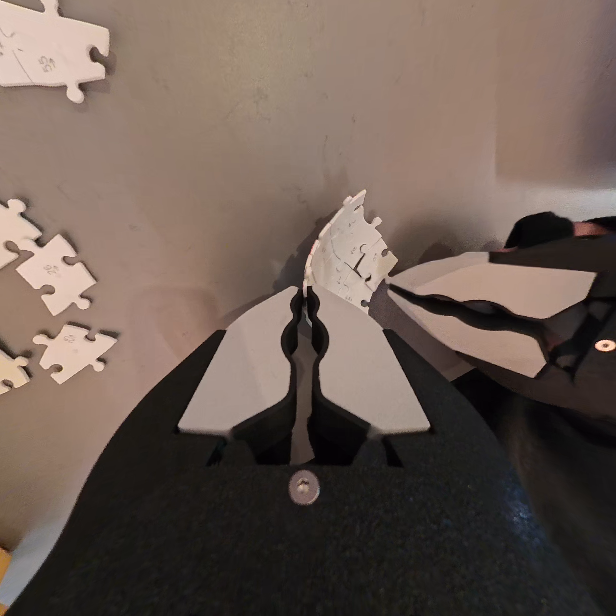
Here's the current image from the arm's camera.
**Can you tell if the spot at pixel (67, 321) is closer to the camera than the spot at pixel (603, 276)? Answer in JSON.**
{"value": false}

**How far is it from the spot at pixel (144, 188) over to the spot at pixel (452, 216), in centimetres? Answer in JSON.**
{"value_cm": 20.3}

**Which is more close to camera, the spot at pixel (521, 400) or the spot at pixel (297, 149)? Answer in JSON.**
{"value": "spot at pixel (297, 149)"}

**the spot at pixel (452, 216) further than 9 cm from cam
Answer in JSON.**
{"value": true}

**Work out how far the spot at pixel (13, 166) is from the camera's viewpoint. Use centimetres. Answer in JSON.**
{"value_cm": 11.4}

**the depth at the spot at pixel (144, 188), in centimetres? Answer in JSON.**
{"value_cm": 13.1}

